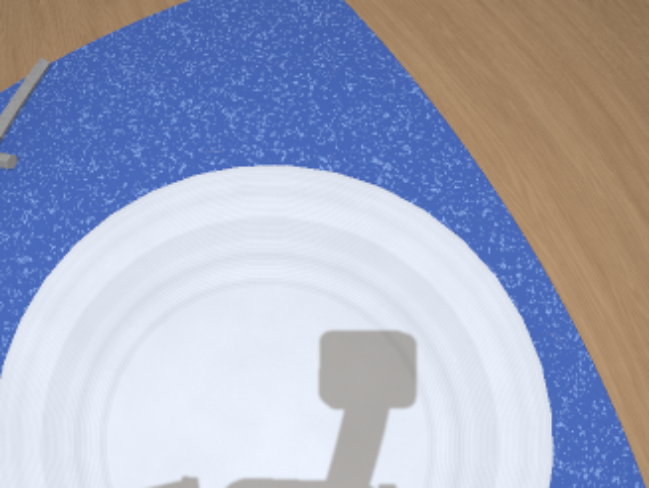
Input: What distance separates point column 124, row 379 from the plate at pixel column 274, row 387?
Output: 0.070 metres
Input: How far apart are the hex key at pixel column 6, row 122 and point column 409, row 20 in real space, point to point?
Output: 1.282 metres
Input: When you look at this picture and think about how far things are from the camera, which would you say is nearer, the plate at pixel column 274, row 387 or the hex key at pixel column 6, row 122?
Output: The plate
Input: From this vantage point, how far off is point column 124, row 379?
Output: 0.190 metres
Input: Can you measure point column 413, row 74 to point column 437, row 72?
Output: 0.070 metres
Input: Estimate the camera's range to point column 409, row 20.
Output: 1.290 metres
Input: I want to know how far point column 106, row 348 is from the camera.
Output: 0.192 metres
